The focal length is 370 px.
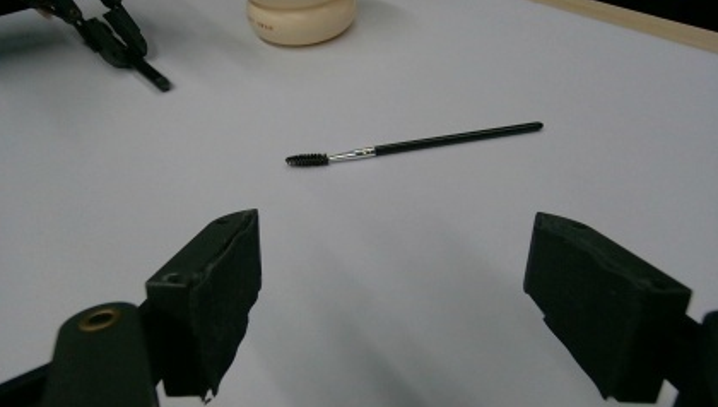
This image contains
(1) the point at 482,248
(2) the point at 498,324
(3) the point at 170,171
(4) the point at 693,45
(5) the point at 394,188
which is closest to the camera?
(2) the point at 498,324

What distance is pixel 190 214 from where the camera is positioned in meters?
0.212

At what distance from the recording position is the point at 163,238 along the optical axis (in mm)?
202

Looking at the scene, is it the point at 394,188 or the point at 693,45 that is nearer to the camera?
the point at 394,188

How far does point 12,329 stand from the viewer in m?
0.173

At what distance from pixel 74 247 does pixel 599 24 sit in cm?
42.1

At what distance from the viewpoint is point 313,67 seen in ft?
1.005

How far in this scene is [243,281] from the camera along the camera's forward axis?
3.34 inches

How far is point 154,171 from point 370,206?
14.3 cm

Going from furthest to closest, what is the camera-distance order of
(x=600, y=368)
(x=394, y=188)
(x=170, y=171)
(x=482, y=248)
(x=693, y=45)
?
(x=693, y=45), (x=170, y=171), (x=394, y=188), (x=482, y=248), (x=600, y=368)

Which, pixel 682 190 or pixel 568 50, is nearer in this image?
pixel 682 190

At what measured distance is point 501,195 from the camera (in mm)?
204

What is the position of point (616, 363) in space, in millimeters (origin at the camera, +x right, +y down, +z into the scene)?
(49, 30, 70)

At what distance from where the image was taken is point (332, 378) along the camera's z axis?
15.0 centimetres

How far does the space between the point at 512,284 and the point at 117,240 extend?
0.208m

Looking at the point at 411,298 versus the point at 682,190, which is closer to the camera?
the point at 411,298

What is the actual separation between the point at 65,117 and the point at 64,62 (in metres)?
0.102

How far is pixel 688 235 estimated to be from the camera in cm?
18.0

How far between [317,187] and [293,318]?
8.0 cm

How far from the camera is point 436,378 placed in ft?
0.483

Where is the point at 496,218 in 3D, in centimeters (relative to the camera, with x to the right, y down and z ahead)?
(7.2, 0.8, 19.5)

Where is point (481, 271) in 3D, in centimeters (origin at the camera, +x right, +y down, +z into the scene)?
(5.8, 3.2, 17.6)
